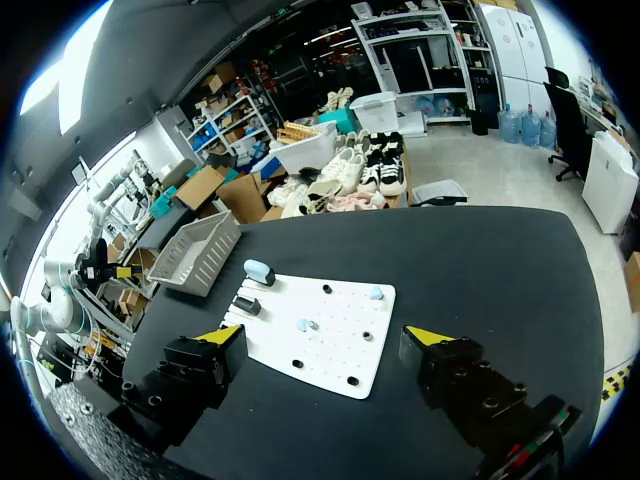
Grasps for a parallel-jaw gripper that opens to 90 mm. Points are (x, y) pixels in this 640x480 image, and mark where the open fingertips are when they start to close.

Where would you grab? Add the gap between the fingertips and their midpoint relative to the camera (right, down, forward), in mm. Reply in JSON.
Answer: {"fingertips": [[253, 291], [273, 261]], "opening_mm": 68, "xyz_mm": [-110, 44, 365]}

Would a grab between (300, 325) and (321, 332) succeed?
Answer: Yes

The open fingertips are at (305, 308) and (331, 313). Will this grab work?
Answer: No

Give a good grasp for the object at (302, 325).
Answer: [[302, 347], [313, 310]]

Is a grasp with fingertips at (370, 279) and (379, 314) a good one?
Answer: Yes

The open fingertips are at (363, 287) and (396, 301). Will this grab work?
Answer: Yes

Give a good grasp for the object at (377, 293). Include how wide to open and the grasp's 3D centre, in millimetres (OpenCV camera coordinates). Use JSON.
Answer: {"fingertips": [[377, 284], [377, 306]], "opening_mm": 35, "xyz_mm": [73, 61, 280]}

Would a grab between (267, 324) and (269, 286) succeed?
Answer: No

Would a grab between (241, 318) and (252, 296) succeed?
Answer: Yes

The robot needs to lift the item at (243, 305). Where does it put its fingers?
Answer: [[244, 326], [257, 292]]

